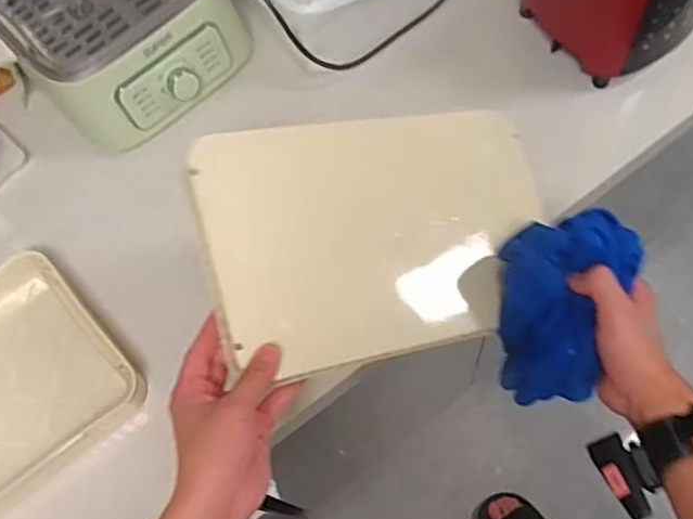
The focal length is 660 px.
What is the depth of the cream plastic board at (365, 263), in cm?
58.7
